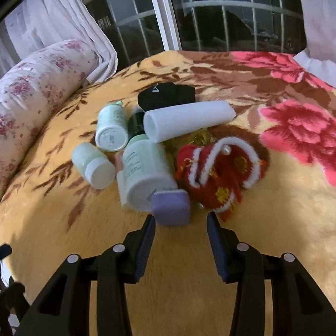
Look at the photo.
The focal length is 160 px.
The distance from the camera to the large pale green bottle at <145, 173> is 0.125 metres.
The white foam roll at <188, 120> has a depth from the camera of 0.150 metres.
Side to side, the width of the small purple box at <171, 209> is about 0.032 metres.
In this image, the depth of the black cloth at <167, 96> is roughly 0.189 metres.
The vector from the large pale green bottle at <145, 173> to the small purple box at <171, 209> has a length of 0.035 metres.
